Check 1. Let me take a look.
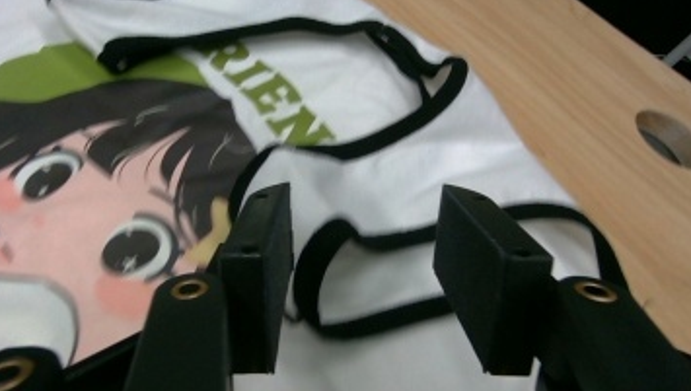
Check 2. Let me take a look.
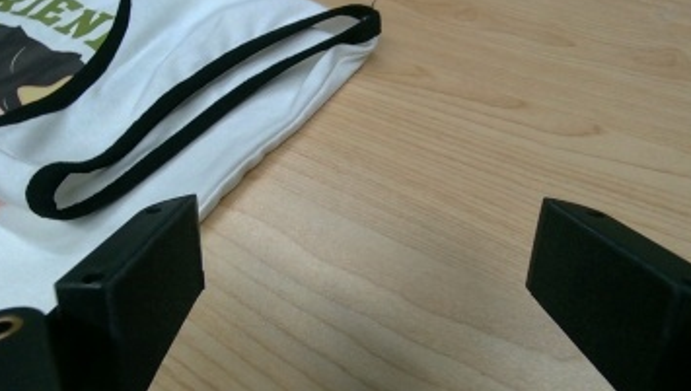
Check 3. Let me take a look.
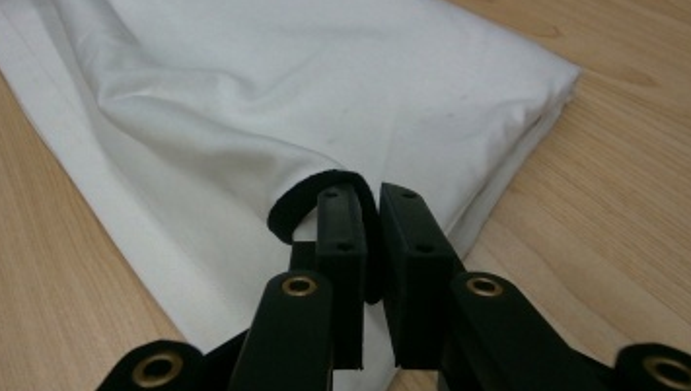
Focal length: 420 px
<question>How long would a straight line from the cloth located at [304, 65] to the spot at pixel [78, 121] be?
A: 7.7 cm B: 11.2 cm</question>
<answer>B: 11.2 cm</answer>
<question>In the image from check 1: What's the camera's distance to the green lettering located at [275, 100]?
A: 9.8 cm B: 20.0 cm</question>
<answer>B: 20.0 cm</answer>
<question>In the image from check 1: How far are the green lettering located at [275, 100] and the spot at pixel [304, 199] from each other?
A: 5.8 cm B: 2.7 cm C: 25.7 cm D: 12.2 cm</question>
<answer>A: 5.8 cm</answer>
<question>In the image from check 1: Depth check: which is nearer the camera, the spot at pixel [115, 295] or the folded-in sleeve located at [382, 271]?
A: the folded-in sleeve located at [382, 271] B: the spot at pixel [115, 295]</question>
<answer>B: the spot at pixel [115, 295]</answer>
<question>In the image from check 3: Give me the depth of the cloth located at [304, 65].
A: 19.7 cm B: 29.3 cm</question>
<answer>A: 19.7 cm</answer>
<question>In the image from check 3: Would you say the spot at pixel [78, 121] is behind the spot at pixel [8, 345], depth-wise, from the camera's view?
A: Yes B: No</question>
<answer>A: Yes</answer>
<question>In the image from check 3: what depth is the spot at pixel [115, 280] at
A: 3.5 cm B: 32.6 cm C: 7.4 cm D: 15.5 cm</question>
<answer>D: 15.5 cm</answer>
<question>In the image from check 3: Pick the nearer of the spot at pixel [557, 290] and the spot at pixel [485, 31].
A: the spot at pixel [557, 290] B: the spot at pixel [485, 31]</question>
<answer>A: the spot at pixel [557, 290]</answer>
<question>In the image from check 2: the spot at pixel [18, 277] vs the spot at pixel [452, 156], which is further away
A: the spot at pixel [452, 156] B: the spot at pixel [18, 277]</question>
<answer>A: the spot at pixel [452, 156]</answer>
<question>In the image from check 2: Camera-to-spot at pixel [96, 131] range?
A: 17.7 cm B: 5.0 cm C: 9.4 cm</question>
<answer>A: 17.7 cm</answer>
